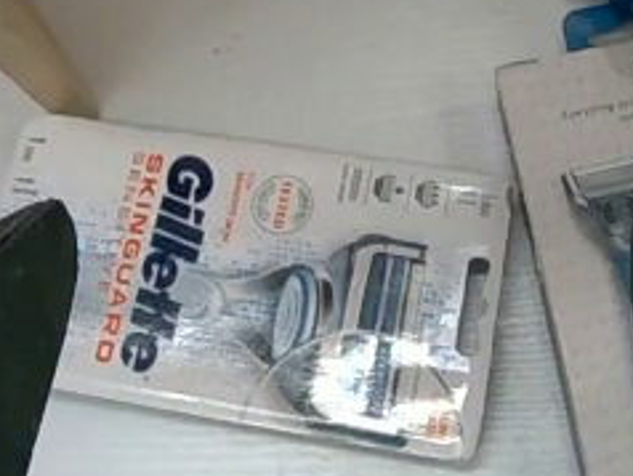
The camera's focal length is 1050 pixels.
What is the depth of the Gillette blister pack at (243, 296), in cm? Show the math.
Real span ≈ 10.4 cm
Opposite edges: (227, 420), (265, 143)
Apparent span = √((265 − 227)² + (420 − 143)²) = 280 px
Depth = focal length × real span ÷ apparent span = 1050 × 10.4 ÷ 280 = 39.0 cm
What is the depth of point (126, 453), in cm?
39.3
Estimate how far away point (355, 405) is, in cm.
37.0
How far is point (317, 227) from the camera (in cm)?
39.6
